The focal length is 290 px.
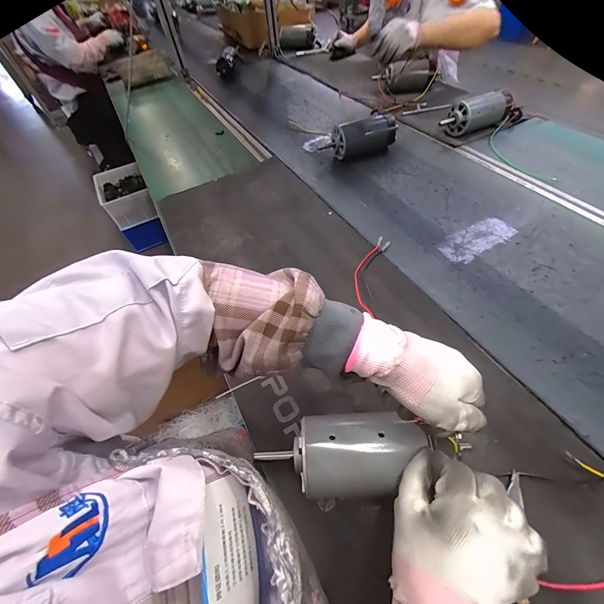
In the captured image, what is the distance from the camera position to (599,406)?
1.212 feet

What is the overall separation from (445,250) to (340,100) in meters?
0.803

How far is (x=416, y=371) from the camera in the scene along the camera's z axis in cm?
22.6

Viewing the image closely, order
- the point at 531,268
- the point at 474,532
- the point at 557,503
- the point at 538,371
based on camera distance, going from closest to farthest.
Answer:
the point at 474,532, the point at 557,503, the point at 538,371, the point at 531,268

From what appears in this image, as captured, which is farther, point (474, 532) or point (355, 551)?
point (355, 551)

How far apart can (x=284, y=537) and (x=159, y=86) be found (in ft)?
6.352

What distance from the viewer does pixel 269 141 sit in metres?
0.892

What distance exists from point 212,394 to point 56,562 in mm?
960

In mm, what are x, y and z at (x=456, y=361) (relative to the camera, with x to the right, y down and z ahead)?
(136, 52, 252)

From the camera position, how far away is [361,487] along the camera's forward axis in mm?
286

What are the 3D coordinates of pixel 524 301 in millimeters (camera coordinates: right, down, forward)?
(369, 0, 477)

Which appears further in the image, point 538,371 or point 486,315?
point 486,315

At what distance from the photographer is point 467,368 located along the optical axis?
0.250 metres

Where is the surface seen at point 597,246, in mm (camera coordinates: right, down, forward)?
(547, -103, 532)

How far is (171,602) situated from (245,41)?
2.212 m

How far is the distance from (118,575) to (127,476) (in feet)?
0.154

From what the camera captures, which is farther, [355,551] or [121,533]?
[355,551]

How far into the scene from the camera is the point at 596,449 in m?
0.338

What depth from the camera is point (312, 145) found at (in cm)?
85.1

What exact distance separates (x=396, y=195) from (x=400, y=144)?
251 millimetres

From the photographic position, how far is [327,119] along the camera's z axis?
0.953m

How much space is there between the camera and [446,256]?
0.548 meters

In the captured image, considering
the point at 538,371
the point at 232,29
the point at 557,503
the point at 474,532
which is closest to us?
the point at 474,532
